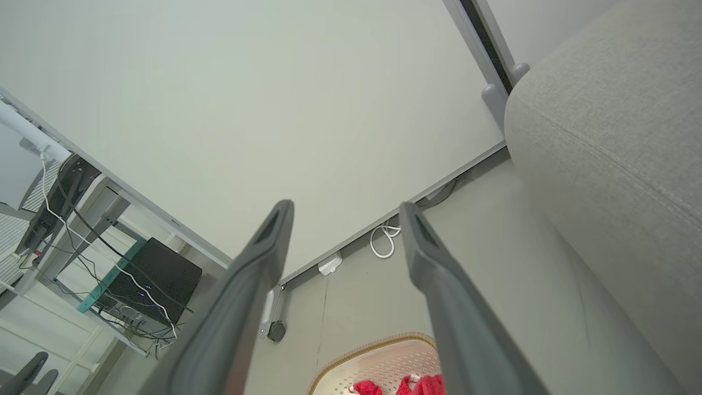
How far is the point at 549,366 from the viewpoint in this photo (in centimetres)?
41.5

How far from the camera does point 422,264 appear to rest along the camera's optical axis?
7.8 centimetres

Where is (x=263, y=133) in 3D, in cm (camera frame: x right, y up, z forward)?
(-22.8, 16.8, 71.2)

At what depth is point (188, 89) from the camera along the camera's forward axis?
0.65 metres

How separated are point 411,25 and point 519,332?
2.152 ft

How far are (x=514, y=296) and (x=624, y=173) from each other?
0.39 metres

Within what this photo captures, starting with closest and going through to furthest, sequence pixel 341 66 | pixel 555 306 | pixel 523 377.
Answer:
pixel 523 377, pixel 555 306, pixel 341 66

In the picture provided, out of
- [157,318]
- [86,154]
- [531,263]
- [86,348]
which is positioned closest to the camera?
[531,263]

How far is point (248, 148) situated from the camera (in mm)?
737

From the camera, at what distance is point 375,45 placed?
0.60m

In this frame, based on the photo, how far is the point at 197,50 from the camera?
60.1 cm

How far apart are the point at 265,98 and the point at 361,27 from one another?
0.28 metres

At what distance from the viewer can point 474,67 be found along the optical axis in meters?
0.63

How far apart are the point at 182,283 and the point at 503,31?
2.40 meters

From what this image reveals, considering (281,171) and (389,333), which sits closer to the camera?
(389,333)

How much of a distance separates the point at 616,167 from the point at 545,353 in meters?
0.37

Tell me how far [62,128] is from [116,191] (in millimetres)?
231

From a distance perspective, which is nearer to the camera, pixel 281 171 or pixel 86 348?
pixel 281 171

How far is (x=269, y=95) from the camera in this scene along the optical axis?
2.165 ft

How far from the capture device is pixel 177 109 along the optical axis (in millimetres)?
675

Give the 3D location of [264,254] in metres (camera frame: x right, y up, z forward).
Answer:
(-0.026, -0.018, 0.081)

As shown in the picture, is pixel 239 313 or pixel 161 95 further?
pixel 161 95

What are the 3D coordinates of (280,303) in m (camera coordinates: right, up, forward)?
(-0.277, -0.432, 1.075)
